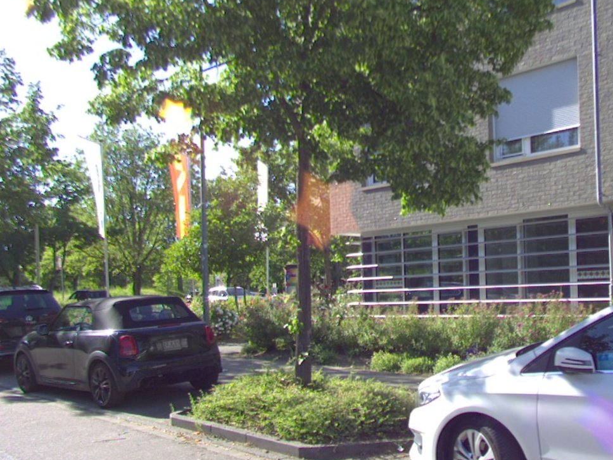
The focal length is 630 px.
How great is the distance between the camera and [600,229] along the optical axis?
40.5ft

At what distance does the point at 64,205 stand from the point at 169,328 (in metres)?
38.8

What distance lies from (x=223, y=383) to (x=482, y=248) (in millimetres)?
7123

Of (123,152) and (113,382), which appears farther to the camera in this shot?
(123,152)

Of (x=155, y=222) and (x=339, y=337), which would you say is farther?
(x=155, y=222)

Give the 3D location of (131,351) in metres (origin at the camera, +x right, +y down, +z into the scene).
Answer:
(-2.23, 1.54, 8.40)

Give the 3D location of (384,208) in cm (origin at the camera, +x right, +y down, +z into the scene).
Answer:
(197, -52, 1571)

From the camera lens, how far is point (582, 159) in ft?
38.9

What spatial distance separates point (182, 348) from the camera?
29.2 feet

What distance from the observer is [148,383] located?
27.9ft

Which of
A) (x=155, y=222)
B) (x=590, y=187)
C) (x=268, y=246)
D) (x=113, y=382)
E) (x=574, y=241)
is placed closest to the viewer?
(x=113, y=382)

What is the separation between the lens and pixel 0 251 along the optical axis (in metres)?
43.7

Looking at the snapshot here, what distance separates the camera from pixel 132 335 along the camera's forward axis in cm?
863

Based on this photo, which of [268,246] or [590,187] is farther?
[268,246]

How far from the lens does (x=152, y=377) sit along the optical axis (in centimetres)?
852

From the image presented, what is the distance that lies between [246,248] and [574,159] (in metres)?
12.0

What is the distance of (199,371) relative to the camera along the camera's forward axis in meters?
8.83

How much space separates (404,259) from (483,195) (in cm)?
1003

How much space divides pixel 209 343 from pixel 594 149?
794 centimetres

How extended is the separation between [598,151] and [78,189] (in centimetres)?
3998

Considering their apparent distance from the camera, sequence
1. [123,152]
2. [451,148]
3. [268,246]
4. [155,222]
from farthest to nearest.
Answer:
[155,222], [123,152], [268,246], [451,148]

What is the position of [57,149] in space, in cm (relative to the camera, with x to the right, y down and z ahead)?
(-666, -207, 1844)

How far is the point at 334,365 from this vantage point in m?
11.0
